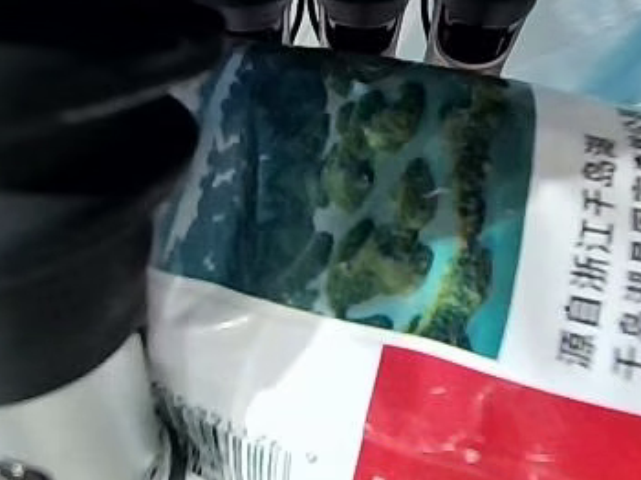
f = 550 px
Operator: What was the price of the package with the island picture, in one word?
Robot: Unknown
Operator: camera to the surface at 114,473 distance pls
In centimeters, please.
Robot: 8.2
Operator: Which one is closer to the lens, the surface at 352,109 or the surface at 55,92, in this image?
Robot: surface at 55,92
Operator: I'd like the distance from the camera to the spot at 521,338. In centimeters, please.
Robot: 8.0
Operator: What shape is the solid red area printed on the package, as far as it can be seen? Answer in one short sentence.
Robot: The visible part of the red area looks like a four-sided block with straight edges.
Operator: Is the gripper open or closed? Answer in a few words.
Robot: I can't tell for sure.
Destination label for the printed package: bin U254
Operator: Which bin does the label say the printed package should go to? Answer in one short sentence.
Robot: The package should go to bin U254.
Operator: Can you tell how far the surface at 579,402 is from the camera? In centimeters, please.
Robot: 7.8
